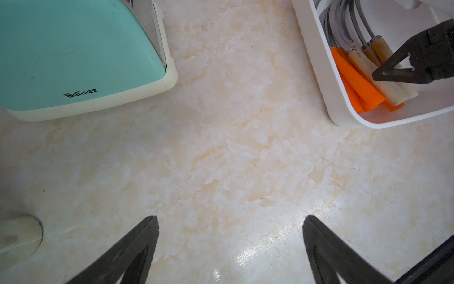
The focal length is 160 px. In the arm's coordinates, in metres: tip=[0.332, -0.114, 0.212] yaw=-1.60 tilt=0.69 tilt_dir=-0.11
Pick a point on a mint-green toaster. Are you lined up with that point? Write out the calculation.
Mint-green toaster: at (85, 58)
Spot straight below the gripper: (222, 190)
Error right in the image ≈ -0.169 m
Error up in the image ≈ 0.156 m
Image right, in the arm's axes = (cos(yaw), sin(yaw)) = (cos(-1.60), sin(-1.60)) = (-0.029, -1.000)
Image up, in the arm's axes = (-sin(yaw), cos(yaw)) = (1.000, -0.029)
Move = error right · image right + error up · image up = -0.169 · (-0.029, -1.000) + 0.156 · (1.000, -0.029) = (0.161, 0.164) m
Goal = tip + move = (0.332, -0.114) + (0.161, 0.164) = (0.493, 0.050) m
Distance to move = √(0.161² + 0.164²) = 0.230 m
Lined up (within 0.02 m)? 0.230 ≥ 0.02, so no
